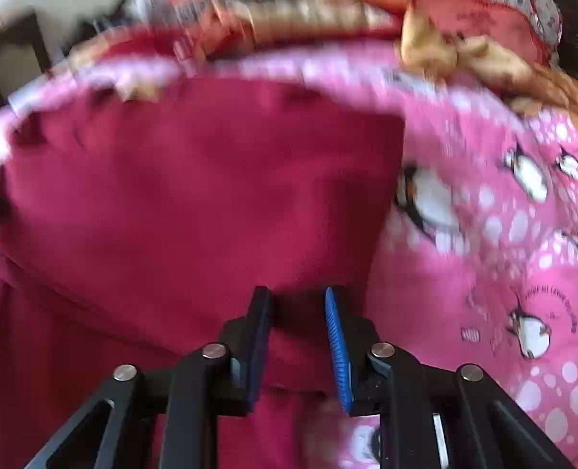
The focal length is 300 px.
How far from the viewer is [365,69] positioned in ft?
0.728

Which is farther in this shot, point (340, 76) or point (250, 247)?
point (340, 76)

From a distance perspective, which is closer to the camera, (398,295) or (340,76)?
(398,295)

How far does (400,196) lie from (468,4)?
710mm

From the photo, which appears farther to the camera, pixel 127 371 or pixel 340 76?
pixel 340 76

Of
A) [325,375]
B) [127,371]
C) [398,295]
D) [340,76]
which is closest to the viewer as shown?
[127,371]

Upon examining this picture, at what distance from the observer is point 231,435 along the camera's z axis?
0.117 m

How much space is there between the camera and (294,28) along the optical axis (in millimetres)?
240

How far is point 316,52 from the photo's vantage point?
0.250 m

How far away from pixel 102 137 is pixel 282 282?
7.58 inches

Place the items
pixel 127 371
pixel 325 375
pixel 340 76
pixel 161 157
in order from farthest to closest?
pixel 340 76, pixel 161 157, pixel 325 375, pixel 127 371

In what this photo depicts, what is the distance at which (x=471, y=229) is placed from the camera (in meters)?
0.157

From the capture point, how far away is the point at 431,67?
8.52 inches

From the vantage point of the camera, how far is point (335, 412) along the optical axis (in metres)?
0.125

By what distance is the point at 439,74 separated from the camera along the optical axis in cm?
21.6

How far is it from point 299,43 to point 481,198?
9.13 inches

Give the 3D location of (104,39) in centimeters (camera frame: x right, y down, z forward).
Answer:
(-25.0, -25.2, 27.0)

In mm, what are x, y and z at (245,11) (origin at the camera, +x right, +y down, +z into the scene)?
(-45, -212, 221)

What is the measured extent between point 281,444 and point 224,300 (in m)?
0.077

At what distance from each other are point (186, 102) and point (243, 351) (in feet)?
0.604

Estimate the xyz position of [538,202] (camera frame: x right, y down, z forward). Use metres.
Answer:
(0.187, -0.022, 0.161)

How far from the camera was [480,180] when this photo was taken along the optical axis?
0.169 metres
